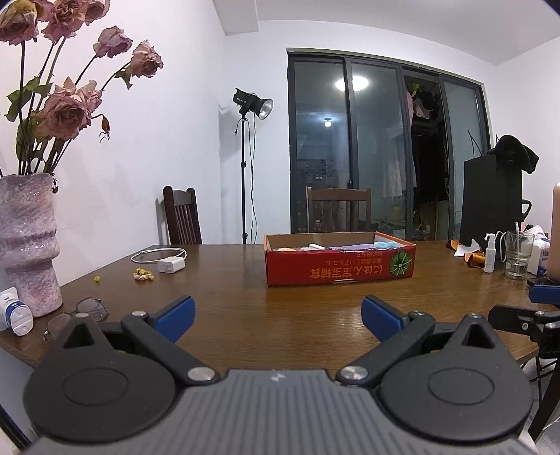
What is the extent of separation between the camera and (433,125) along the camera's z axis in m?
2.376

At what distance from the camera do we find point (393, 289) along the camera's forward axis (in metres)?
0.460

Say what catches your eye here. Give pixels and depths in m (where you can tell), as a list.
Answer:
- shallow red cardboard box [342, 267]: 0.509 m
- brown wooden table [280, 308]: 0.408 m
- white tube [15, 311]

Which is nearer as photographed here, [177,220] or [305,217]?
[177,220]

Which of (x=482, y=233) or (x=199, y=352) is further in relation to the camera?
(x=482, y=233)

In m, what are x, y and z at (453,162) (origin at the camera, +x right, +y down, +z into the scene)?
(1.828, -0.744, 2.226)

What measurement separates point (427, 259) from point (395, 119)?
2106 mm

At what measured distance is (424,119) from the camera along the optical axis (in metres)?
2.510

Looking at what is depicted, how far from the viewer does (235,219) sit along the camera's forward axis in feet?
7.307

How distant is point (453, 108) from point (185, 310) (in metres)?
3.129

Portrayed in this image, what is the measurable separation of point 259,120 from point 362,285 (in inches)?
77.88

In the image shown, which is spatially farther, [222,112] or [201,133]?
[222,112]

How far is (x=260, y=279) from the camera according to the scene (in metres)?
0.552

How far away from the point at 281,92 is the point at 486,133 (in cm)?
235.6

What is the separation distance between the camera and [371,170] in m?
2.316

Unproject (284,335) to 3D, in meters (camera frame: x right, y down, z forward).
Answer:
(0.006, 0.132, 0.322)

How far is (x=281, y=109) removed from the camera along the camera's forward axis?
6.919 ft

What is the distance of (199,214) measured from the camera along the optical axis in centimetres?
161.8
